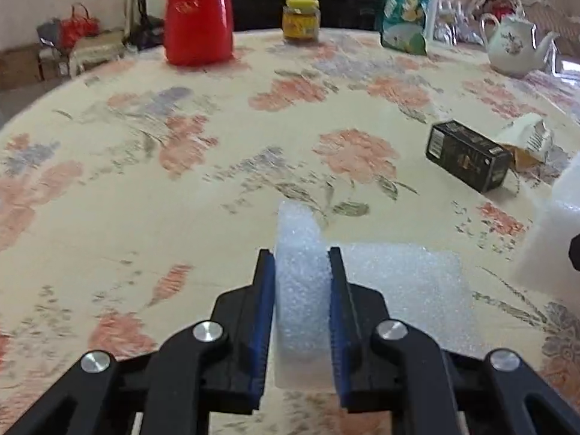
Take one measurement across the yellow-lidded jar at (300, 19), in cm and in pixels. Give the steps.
True size ≈ 8.9 cm
Opposite edges: (281, 19), (320, 19)
Apparent size = 320 - 281 = 39 px
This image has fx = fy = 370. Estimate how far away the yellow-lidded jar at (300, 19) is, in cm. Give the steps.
Depth = focal length · true size / apparent size = 370 · 8.9 / 39 = 84.4 cm
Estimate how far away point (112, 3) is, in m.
3.215
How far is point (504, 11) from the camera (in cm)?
315.0
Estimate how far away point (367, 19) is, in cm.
260.9
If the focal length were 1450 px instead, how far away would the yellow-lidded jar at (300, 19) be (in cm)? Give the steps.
Depth = focal length · true size / apparent size = 1450 · 8.9 / 39 = 330.9 cm
